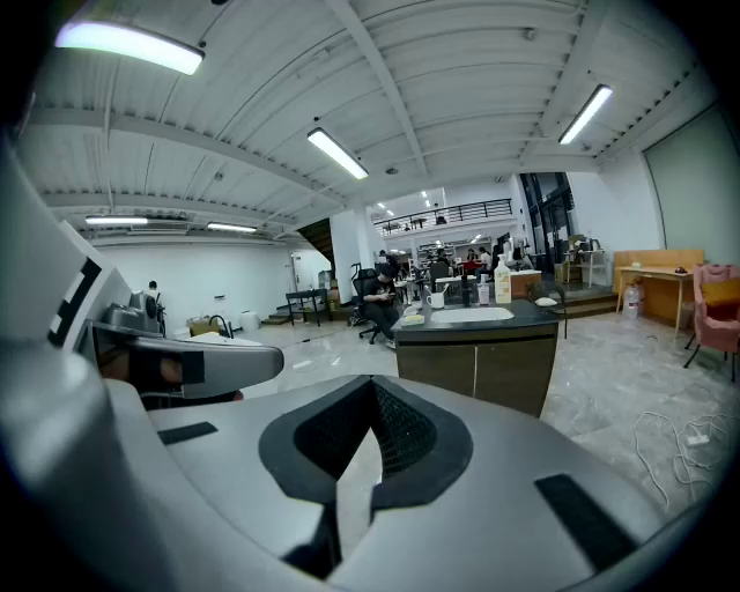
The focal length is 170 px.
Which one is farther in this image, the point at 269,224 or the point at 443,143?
the point at 269,224

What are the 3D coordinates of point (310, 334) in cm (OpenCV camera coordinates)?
(-127.9, 93.1, 342.8)

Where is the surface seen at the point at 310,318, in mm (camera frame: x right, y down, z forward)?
(-1686, 787, 4560)

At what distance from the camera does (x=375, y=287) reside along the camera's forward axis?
8.889 feet

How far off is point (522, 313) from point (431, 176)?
3229 mm

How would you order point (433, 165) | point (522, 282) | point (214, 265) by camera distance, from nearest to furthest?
point (522, 282) → point (433, 165) → point (214, 265)

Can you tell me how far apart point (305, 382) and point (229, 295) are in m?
4.16

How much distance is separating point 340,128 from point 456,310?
241.3 cm

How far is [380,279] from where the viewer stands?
2712mm

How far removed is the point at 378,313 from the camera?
2.45m

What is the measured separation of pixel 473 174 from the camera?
2.64 meters

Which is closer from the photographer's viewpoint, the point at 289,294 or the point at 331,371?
the point at 331,371

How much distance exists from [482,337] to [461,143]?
2.71 m

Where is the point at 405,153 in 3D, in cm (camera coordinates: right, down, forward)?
(51.6, -216.5, 235.1)

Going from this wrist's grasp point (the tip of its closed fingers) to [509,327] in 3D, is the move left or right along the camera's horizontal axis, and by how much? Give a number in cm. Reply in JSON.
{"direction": "right", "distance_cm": 59.7}

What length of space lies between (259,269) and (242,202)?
99.47 inches

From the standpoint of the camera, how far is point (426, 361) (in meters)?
0.81

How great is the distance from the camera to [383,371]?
1794 mm

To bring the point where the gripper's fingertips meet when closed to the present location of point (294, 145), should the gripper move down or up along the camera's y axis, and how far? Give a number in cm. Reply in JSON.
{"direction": "up", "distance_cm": 198.5}

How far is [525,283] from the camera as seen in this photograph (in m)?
2.34

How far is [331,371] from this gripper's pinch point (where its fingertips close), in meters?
2.06

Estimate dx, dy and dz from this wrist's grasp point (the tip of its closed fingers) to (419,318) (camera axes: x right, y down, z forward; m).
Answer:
(0.245, 0.096, 0.770)

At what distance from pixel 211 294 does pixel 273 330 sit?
1.98 m

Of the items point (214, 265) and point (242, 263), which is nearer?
point (214, 265)

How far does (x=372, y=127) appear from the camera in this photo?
5.788 feet

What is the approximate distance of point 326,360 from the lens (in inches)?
87.39

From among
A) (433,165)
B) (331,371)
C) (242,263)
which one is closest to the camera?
(331,371)
